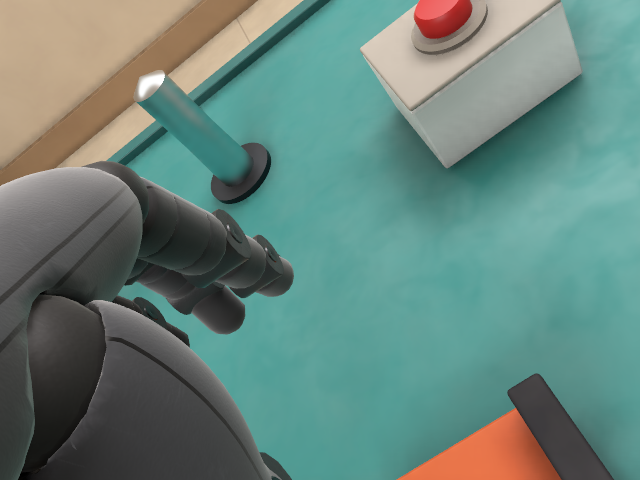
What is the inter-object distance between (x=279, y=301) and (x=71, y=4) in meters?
2.31

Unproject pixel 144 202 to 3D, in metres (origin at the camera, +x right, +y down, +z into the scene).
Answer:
(-0.040, -0.008, 0.135)

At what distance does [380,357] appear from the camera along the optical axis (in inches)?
14.69

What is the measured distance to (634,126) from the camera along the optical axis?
14.25 inches

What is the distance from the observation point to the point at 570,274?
0.34 metres

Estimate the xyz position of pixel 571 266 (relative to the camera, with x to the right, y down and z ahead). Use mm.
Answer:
(142, 15, 338)

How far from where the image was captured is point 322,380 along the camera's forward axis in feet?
1.27

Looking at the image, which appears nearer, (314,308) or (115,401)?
(115,401)

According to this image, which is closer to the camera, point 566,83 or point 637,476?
point 637,476

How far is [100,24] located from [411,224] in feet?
7.78

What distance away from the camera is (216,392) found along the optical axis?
9.5cm

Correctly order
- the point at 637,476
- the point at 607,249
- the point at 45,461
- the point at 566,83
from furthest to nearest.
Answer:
1. the point at 566,83
2. the point at 607,249
3. the point at 637,476
4. the point at 45,461

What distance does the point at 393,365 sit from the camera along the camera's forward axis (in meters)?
0.36

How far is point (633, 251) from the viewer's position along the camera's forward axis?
0.32m

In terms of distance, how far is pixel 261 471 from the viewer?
3.99 inches

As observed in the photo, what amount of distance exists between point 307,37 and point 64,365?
0.58 metres

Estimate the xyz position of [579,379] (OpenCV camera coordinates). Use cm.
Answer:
(13.2, 7.1, 30.5)

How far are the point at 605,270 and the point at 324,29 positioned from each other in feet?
1.27

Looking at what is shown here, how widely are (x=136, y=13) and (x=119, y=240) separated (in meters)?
2.59

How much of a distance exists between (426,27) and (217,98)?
0.32 metres

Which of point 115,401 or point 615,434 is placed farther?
point 615,434

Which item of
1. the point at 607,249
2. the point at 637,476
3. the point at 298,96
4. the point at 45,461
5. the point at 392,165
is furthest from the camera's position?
the point at 298,96

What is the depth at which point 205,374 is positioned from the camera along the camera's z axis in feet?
0.31
